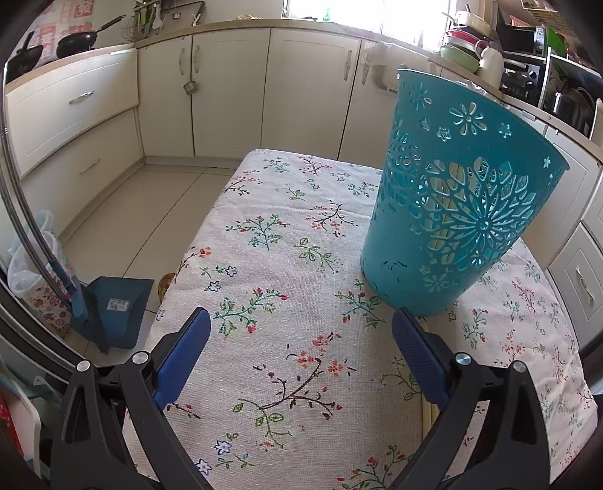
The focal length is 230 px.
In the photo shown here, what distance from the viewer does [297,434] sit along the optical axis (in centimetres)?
9.7

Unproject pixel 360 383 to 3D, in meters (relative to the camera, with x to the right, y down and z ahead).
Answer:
(0.038, 0.087, 0.125)

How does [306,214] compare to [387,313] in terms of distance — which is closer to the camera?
[387,313]

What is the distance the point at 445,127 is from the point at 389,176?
0.182 feet

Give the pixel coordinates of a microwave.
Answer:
(522, 77)

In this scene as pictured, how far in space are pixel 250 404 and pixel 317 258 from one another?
0.416 ft

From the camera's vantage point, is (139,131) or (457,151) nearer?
(457,151)

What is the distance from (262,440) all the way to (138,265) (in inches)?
30.97

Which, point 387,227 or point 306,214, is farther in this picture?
point 306,214

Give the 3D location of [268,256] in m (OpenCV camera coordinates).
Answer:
(-0.027, 0.009, 0.190)

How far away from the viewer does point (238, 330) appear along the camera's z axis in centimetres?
14.0

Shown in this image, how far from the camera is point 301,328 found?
149 millimetres

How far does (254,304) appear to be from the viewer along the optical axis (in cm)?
15.7

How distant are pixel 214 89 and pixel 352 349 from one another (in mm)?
1123

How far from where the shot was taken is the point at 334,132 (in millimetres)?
948

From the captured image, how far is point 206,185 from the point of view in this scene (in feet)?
3.391

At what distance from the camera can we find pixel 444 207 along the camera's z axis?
0.104 m

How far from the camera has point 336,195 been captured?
27.1 cm
